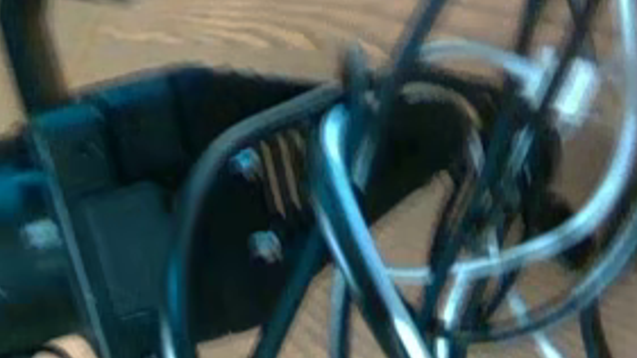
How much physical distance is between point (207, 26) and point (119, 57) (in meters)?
0.20

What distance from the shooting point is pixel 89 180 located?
0.15 metres

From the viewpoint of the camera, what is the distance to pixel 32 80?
0.534 feet

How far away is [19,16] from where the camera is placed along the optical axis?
16.2 centimetres

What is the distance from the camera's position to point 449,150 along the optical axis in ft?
0.67

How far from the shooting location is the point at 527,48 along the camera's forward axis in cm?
37.0

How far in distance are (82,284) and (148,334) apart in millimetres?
18

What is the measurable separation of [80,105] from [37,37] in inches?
0.93

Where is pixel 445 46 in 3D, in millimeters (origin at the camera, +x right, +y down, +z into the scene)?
(65, -69, 411)

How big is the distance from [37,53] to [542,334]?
219 millimetres

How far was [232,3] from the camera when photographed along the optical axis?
2.127 ft

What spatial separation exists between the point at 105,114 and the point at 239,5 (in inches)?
19.63

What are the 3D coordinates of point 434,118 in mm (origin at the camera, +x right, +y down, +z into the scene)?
(29, -15, 200)

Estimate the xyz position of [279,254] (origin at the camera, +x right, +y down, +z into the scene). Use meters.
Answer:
(-0.010, 0.018, 0.177)

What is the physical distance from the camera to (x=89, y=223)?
0.481 ft

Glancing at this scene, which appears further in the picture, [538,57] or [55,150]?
[538,57]

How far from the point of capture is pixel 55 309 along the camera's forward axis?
0.529 feet

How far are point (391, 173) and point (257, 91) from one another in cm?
4.2

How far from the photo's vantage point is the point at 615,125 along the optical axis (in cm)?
31.6
